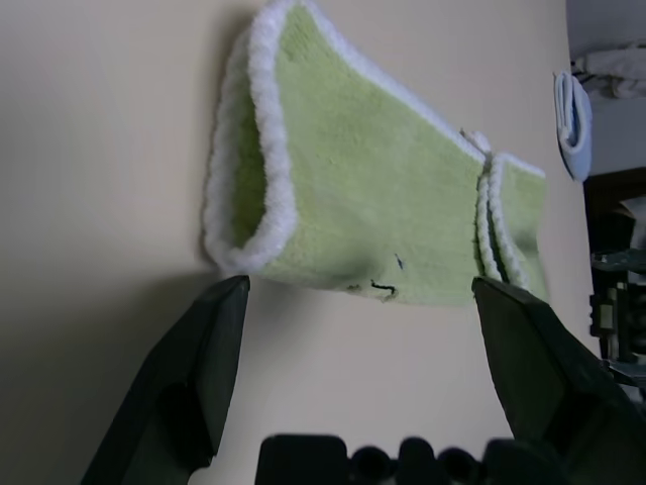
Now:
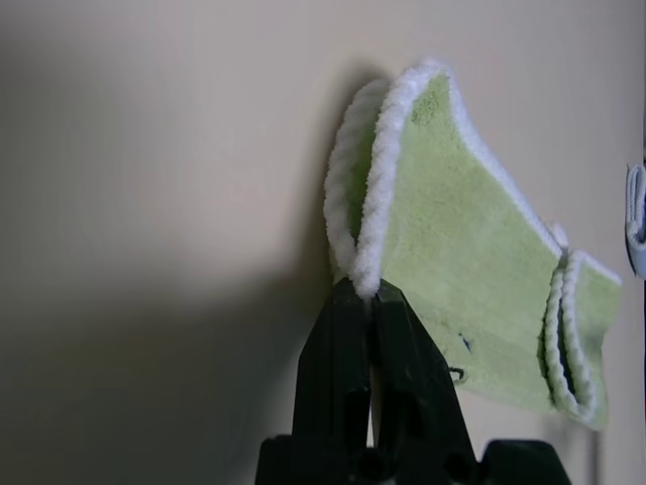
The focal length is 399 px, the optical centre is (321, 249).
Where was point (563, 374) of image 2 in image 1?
[497, 269]
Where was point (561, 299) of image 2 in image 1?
[488, 201]
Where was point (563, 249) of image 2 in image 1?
[486, 154]
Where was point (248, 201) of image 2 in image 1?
[138, 135]
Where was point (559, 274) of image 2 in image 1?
[485, 178]
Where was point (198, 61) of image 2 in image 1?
out of view
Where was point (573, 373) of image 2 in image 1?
[506, 266]
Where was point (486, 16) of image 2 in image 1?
out of view
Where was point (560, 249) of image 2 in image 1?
[483, 154]
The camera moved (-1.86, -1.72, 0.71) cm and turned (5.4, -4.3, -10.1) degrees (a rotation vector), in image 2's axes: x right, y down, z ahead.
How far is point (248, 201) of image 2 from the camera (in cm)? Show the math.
In image 1: (138, 135)
Lens distortion: small
Corrected for the turn = (138, 135) rotated by (-5.4, 4.3, 10.1) degrees = (195, 151)
Shift in x = 195 - 248 = -53 px
Pixels from centre = 195 - 321 = -126 px
Depth = (focal length · move right - pixels from centre · move ahead) / shift = (399 · (-1.86) - (-126) · 0.71) / (-53) = (-742.14 - (-89.46)) / (-53) = -652.68 / (-53) = 12.3 cm
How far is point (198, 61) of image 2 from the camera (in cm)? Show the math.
In image 1: out of view, so can't triangulate
Depth by eye ≈ 10.7 cm
